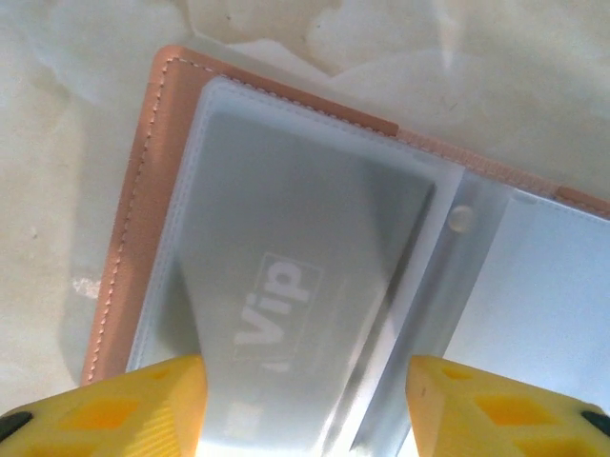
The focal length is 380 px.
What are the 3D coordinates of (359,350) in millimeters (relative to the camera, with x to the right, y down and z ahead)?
(15, 33, 103)

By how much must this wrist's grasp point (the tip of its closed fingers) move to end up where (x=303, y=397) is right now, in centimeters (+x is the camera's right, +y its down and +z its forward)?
(-0.1, 1.1, 1.2)

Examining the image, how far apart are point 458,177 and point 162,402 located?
0.276 ft

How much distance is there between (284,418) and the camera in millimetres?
106

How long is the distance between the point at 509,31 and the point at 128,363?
0.13 metres

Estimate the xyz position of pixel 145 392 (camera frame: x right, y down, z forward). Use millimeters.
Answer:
(-30, 31, 71)

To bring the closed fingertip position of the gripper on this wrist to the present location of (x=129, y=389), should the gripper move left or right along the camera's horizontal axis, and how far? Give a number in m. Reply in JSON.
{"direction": "left", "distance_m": 0.035}

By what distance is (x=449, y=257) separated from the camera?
0.10 m

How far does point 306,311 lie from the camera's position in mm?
100

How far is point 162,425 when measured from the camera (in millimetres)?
67

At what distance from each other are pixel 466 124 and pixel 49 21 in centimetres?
10.3

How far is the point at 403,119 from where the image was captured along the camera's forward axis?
3.67 inches

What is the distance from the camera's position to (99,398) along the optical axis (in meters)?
0.07

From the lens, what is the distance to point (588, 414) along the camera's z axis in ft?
0.21

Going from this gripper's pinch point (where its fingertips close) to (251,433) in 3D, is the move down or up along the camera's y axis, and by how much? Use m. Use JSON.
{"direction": "down", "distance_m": 0.023}

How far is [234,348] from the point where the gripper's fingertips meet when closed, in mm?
22

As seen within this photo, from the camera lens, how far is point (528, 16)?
89mm

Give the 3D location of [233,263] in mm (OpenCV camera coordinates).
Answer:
(-18, 8, 97)

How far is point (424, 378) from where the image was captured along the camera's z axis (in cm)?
8.1

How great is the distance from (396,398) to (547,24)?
0.10 m

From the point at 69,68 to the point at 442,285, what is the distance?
0.358 ft
